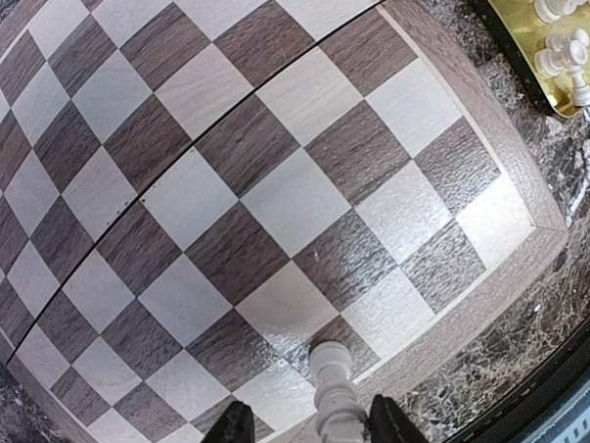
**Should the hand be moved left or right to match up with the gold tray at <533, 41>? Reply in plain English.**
Should be right.

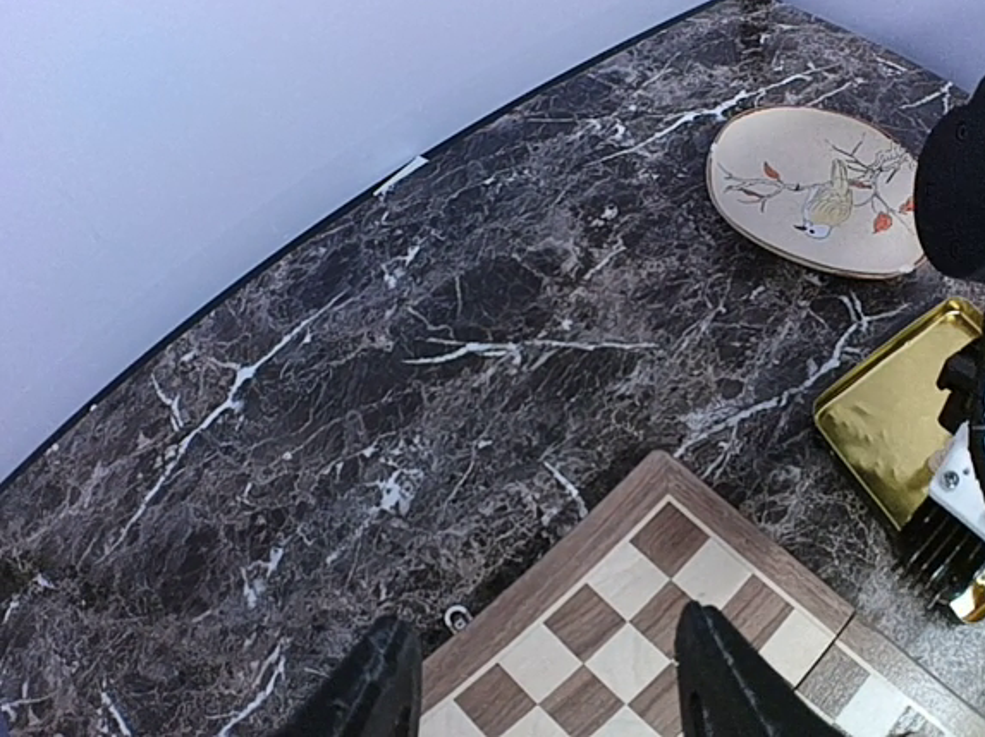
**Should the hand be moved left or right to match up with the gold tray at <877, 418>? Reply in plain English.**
Should be right.

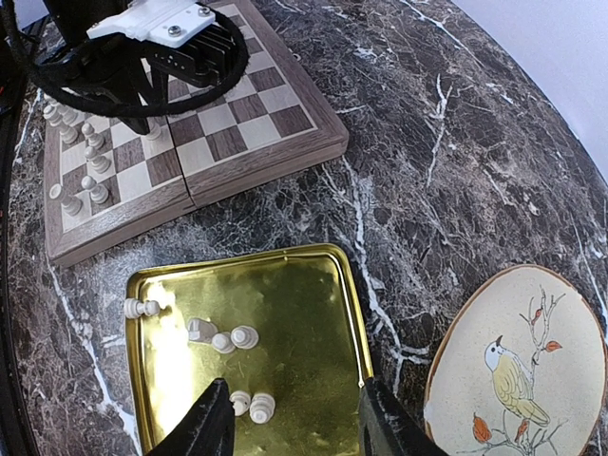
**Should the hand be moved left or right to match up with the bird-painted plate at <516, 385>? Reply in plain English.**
Should be right.

